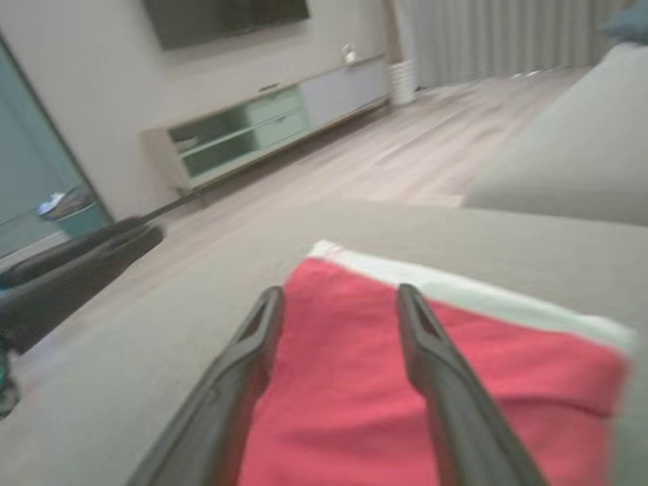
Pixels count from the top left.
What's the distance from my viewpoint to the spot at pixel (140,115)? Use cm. 209.0 cm
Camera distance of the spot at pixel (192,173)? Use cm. 215.3 cm
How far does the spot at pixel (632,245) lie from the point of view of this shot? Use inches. 9.8 in
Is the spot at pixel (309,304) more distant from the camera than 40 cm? Nope
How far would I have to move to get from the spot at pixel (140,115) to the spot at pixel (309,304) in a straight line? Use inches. 92.4 in
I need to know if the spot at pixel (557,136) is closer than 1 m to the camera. Yep
